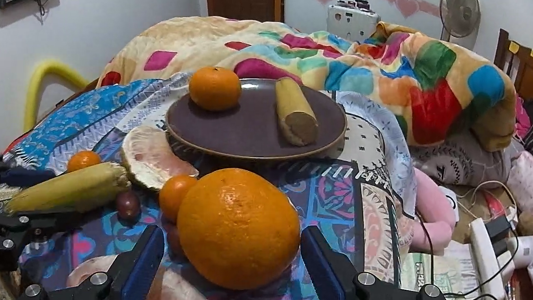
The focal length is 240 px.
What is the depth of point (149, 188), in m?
0.17
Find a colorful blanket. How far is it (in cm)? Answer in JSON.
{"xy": [425, 103], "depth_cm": 40.6}
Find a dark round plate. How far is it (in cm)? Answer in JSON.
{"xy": [245, 132], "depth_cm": 24.8}
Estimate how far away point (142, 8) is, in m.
1.59
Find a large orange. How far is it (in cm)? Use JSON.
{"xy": [236, 224], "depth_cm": 10.2}
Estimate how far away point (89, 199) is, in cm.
16.4
